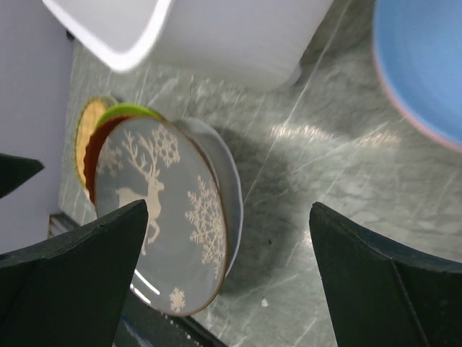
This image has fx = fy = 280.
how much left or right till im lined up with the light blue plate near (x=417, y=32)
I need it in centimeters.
13.3 centimeters right.
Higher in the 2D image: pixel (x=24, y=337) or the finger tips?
The finger tips.
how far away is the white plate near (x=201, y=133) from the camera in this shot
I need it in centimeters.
30.7 centimeters.
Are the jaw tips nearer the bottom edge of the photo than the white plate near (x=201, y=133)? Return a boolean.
True.
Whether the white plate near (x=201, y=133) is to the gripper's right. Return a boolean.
False
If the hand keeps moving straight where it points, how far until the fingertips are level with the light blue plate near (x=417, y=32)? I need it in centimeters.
12.3 centimeters.
